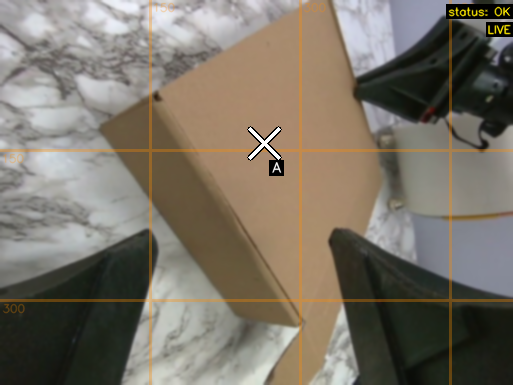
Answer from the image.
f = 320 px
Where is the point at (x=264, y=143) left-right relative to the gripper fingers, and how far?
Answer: Maybe 1.1 cm right.
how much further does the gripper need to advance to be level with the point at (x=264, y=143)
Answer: Roughly 8.1 cm ahead of the tips.
